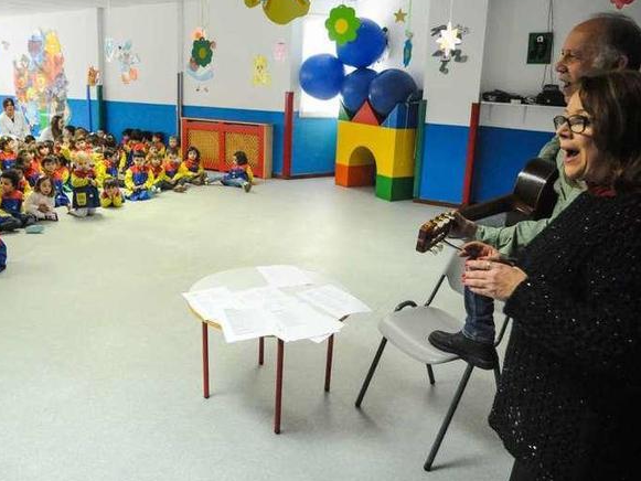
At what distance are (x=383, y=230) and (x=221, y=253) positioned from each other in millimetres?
1881

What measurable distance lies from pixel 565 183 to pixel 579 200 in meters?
0.86

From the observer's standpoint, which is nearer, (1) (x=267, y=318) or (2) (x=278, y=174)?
(1) (x=267, y=318)

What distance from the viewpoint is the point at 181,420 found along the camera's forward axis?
7.93ft

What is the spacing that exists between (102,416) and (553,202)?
2.46 metres

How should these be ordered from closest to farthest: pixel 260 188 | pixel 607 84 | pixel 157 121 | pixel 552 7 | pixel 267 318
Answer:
pixel 607 84 → pixel 267 318 → pixel 552 7 → pixel 260 188 → pixel 157 121

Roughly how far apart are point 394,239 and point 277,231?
1148 millimetres

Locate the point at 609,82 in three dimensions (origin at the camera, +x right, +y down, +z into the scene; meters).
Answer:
(0.53, -0.29, 1.10)

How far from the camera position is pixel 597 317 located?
104cm

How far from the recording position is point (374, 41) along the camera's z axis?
7480mm

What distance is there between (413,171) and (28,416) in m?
6.05

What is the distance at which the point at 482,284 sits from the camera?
121 centimetres

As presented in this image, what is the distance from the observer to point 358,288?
4172mm

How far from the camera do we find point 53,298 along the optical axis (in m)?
3.66

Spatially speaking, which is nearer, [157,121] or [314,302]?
[314,302]

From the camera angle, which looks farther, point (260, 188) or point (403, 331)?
point (260, 188)

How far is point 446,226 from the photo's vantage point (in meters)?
1.82

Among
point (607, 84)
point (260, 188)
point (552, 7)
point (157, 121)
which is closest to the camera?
point (607, 84)

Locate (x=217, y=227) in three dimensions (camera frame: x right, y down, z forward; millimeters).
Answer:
(-1047, -128, 5654)

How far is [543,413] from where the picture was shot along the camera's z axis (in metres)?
1.14

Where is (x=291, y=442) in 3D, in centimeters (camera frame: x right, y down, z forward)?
(-12, 85, 235)

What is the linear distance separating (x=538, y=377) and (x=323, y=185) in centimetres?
722

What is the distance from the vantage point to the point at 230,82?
8871mm
